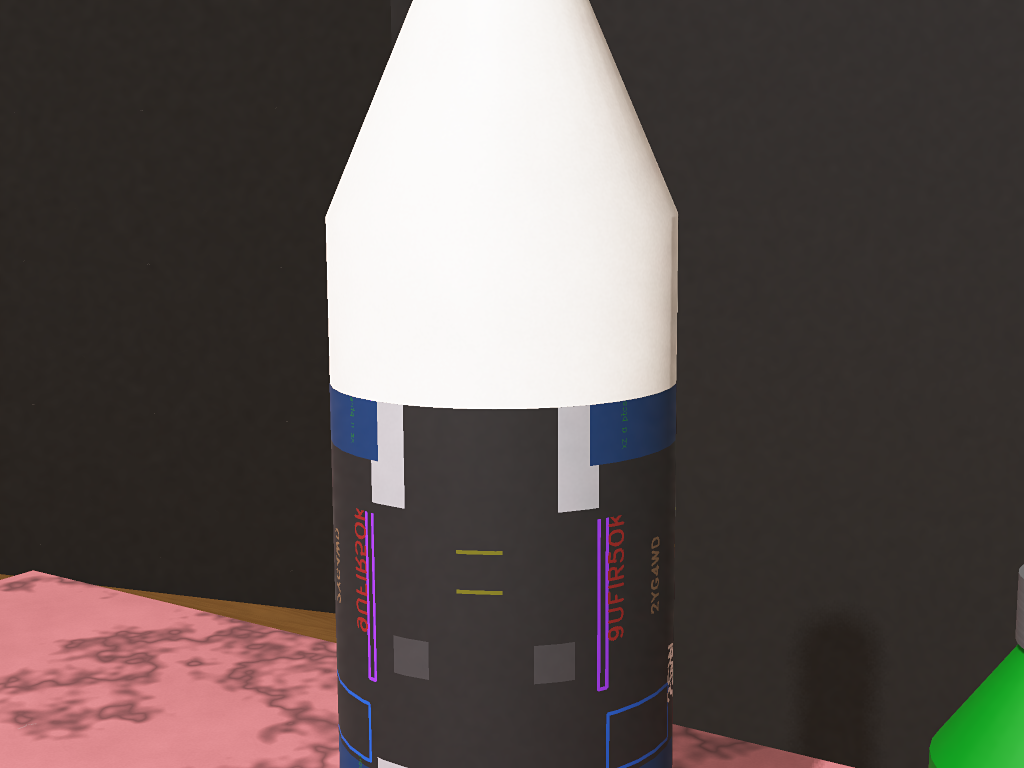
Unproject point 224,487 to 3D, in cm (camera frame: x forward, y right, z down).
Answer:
(318.4, -62.6, 22.5)

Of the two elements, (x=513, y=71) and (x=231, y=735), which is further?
(x=231, y=735)

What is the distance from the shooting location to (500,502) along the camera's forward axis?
28.8 centimetres

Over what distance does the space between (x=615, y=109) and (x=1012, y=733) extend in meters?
0.142

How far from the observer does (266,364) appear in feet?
10.170

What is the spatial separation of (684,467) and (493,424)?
1.849 ft

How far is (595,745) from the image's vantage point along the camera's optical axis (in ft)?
0.989

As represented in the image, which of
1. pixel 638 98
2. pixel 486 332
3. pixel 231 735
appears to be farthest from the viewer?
pixel 638 98

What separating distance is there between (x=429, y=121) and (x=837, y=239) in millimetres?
516

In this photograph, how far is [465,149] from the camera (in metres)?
0.284

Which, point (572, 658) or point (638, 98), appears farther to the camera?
point (638, 98)

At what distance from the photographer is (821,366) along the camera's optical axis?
30.83 inches

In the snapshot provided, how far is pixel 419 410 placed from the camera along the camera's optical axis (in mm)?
289

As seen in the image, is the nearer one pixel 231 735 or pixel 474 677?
pixel 474 677

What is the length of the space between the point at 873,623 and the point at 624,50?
345 mm

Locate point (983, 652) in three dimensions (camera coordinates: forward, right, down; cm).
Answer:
(75.4, 24.3, 13.8)

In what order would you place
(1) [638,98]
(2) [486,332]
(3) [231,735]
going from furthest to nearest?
(1) [638,98]
(3) [231,735]
(2) [486,332]

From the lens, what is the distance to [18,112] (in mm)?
3223

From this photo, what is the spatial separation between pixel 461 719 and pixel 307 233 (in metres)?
2.779

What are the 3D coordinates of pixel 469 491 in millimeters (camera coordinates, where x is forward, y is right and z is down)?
(288, -8, 21)

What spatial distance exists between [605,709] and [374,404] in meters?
0.079

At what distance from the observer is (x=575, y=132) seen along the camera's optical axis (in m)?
0.288

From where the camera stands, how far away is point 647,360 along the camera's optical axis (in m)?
0.298
